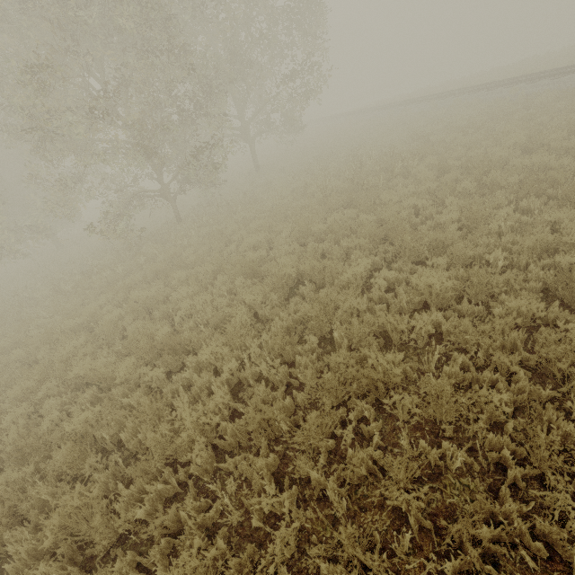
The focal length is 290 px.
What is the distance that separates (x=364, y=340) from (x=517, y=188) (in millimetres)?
6052

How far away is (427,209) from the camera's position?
26.2 ft

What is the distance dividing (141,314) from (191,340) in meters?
3.01

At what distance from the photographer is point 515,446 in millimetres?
3221

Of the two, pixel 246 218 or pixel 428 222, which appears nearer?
pixel 428 222

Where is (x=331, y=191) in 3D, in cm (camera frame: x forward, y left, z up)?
(1227, -186, 408)

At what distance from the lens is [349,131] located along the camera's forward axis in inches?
926

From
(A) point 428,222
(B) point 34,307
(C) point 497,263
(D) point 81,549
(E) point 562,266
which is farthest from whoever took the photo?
(B) point 34,307

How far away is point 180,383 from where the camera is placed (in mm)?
5457

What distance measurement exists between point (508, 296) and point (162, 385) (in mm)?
6400

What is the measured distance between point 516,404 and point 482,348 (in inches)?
31.7

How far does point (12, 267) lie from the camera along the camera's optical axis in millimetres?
18859

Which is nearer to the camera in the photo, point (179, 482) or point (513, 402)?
point (513, 402)

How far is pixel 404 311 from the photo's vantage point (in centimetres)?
523

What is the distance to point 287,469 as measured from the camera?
3.70 metres

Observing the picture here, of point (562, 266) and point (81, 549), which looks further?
point (562, 266)

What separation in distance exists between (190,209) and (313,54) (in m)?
10.9

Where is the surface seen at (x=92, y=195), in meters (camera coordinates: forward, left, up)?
(12.74, 8.66, 4.08)

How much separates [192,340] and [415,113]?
24031 millimetres

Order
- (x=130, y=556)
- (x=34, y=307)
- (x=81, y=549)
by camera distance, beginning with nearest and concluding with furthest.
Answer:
(x=130, y=556) → (x=81, y=549) → (x=34, y=307)

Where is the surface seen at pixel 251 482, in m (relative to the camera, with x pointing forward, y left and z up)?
(3.77, 0.48, -2.56)

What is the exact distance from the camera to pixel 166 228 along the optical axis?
14156 millimetres

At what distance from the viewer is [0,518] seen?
163 inches
